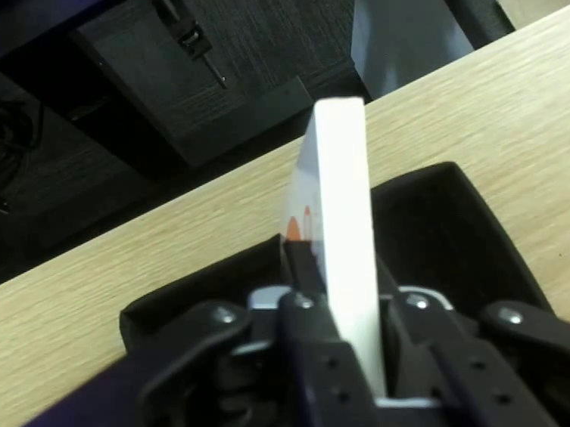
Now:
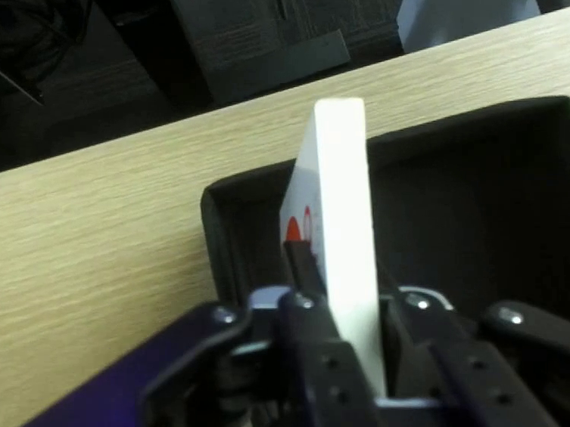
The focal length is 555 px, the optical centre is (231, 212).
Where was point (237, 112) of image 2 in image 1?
[163, 213]
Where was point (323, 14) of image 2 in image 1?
[281, 63]
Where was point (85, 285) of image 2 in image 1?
hidden
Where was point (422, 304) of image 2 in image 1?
on the gripper
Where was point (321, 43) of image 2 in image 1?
[283, 92]
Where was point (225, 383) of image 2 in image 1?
on the gripper
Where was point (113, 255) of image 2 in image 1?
[64, 376]
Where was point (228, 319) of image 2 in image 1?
on the gripper
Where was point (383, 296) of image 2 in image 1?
on the gripper
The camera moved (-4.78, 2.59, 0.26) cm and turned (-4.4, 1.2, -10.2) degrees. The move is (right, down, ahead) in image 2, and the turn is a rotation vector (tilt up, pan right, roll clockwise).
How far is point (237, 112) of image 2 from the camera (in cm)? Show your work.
Match in image 1: (163, 213)
Lens distortion: small
With the camera's turn undone = (163, 213) rotated by (4.4, -1.2, 10.2) degrees = (156, 157)
Parallax in x = 156 − 237 = -81 px
Pixels from centre = 156 − 231 = -75 px
Depth = (focal length × move right − pixels from centre × move ahead) / parallax = (555 × (-4.78) − (-75) × 0.26) / (-81) = (-2652.9 − (-19.5)) / (-81) = -2633.4 / (-81) = 32.5 cm
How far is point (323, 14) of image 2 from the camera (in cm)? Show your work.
Match in image 1: (281, 63)
Lens distortion: small
With the camera's turn undone = (281, 63) rotated by (4.4, -1.2, 10.2) degrees = (300, 27)
Parallax in x = 300 − 323 = -23 px
Pixels from centre = 300 − 231 = 69 px
Depth = (focal length × move right − pixels from centre × move ahead) / parallax = (555 × (-4.78) − 69 × 0.26) / (-23) = (-2652.9 − 17.94) / (-23) = -2670.84 / (-23) = 116.1 cm
